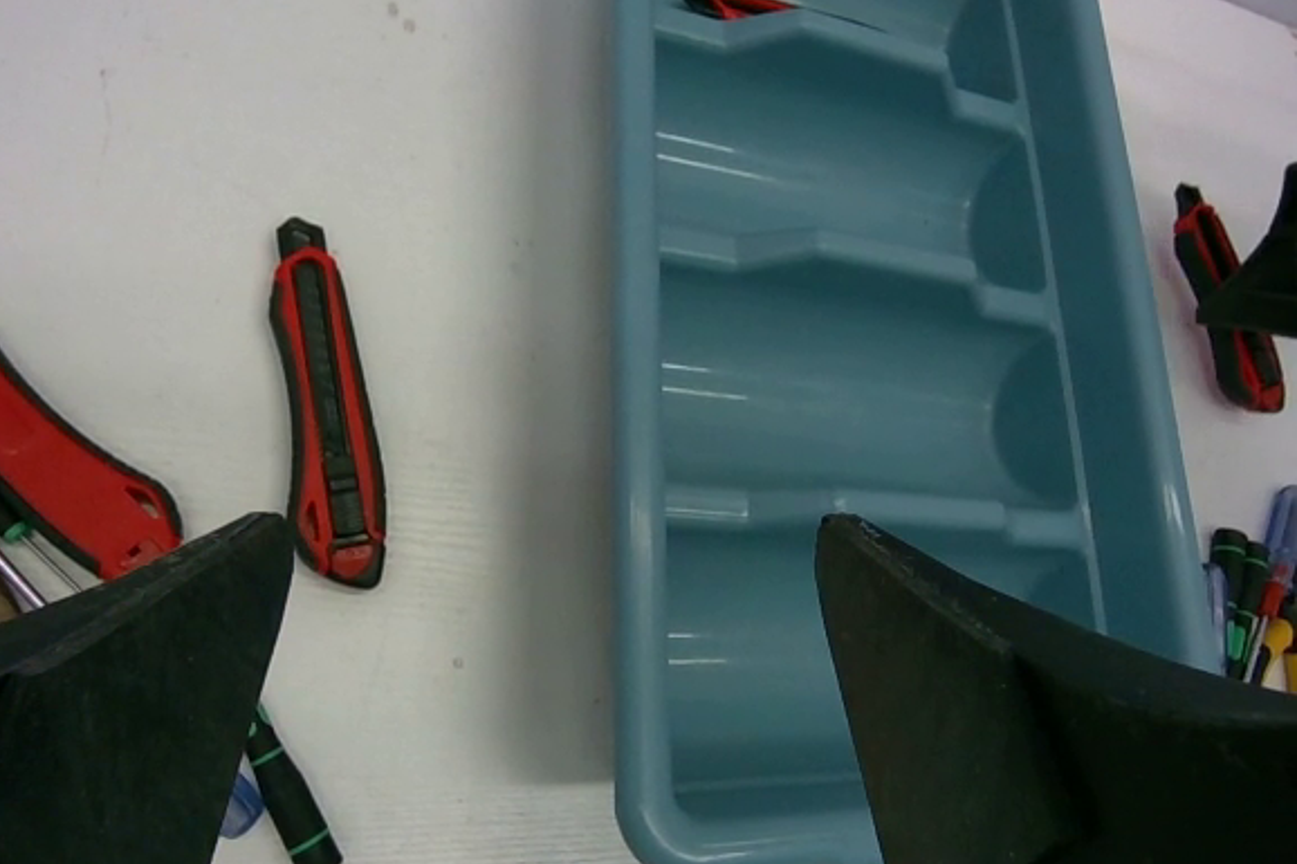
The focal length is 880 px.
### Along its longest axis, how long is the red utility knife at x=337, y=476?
Probably 0.152 meters.

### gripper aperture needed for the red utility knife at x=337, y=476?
It measures about 0.031 meters.

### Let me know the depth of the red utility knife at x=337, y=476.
Its depth is about 0.347 meters.

